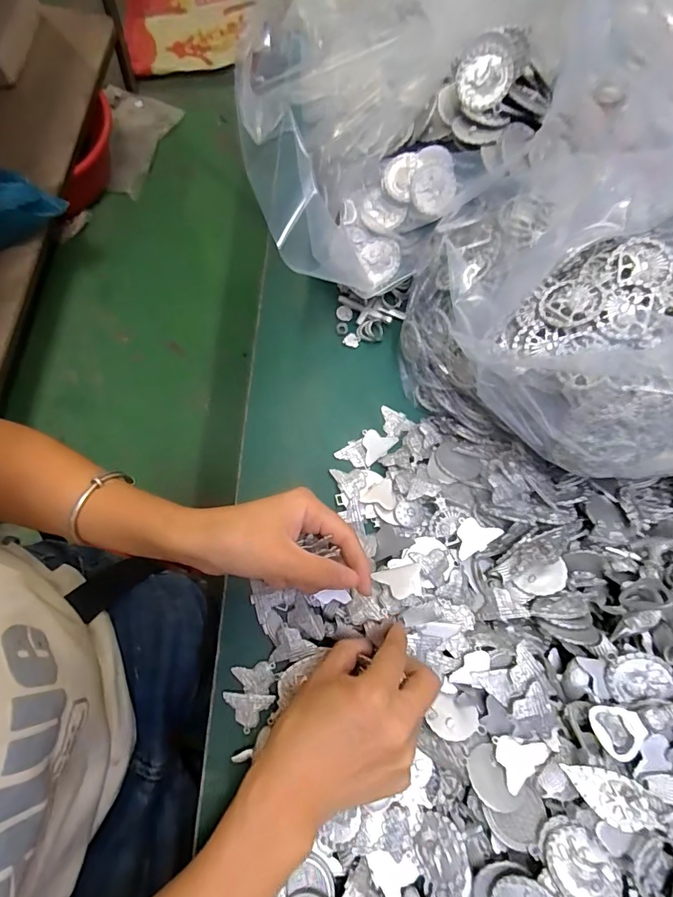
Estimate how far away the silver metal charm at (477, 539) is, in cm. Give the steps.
Endpoints: (456, 532), (503, 532)
Real size ≈ 3.6 cm
Size in the image = 503 - 456 = 47 px
Focal length ≈ 470 px
Distance from the camera = focal length × real size / size in the image = 470 × 3.6 / 47 = 36.0 cm
